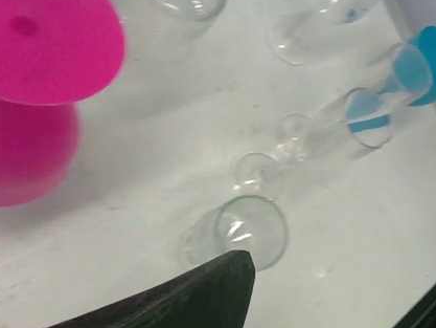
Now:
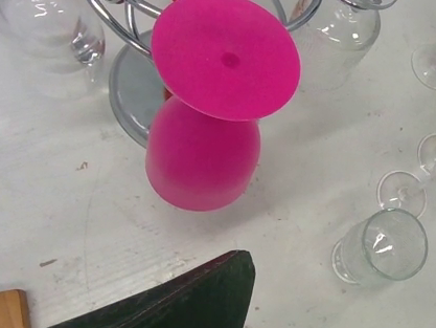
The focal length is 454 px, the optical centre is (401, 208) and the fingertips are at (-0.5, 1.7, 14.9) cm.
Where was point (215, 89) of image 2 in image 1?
[5, 63]
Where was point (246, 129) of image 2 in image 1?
[57, 112]
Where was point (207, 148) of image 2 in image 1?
[5, 136]
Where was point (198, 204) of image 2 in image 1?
out of view
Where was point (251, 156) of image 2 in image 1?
[67, 143]
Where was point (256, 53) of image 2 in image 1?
[62, 20]
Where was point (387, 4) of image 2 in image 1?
out of view
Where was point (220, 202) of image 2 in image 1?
[29, 195]
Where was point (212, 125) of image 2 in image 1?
[9, 108]
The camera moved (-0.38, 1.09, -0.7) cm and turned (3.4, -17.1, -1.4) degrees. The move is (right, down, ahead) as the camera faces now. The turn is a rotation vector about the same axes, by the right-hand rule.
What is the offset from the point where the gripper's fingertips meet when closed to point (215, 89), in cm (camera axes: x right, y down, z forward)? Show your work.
In image 1: (5, 63)
Lens distortion: small
With the camera's turn undone = (5, 63) rotated by (-3.4, 17.1, 1.4) degrees = (205, 108)
Shift in y = 108 − 89 = 19 px
Pixels from centre = 108 − 208 = -100 px
Depth = (focal length × move down − pixels from centre × move ahead) / shift = (454 × 1.09 − (-100) × (-0.7)) / 19 = (494.86 − 70) / 19 = 424.86 / 19 = 22.4 cm
Right of the camera = (x − centre x) × depth / focal length = (215 − 401) × 22.4 / 454 = -9.2 cm
Down from the camera = (y − centre y) × depth / focal length = (89 − 208) × 22.4 / 454 = -5.9 cm
Offset = (right, down, depth) − fingertips = (-9.2, -5.9, 22.4) − (-0.5, 1.7, 14.9) = (-8.7, -7.6, 7.5) cm
Between the fingers? no
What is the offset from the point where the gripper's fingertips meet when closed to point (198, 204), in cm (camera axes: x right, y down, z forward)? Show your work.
In image 1: out of view, so can't triangulate
Depth ≈ 34.9 cm
Right of the camera = (x − centre x) × depth / focal length = (198 − 401) × 34.9 / 454 = -15.6 cm
Down from the camera = (y − centre y) × depth / focal length = (204 − 208) × 34.9 / 454 = -0.3 cm
Offset = (right, down, depth) − fingertips = (-15.6, -0.3, 34.9) − (-0.5, 1.7, 14.9) = (-15.1, -2.0, 20.0) cm
Between the fingers? no
